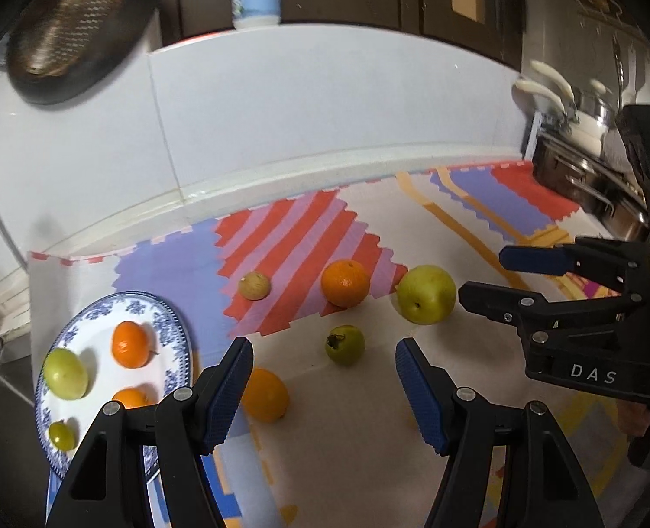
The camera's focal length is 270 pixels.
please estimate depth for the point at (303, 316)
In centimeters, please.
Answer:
Around 22.7 cm.
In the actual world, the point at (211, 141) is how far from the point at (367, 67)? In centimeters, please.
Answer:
Around 22.6 cm.
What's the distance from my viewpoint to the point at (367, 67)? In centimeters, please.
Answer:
Around 28.6 cm.
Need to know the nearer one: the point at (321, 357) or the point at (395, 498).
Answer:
The point at (395, 498).
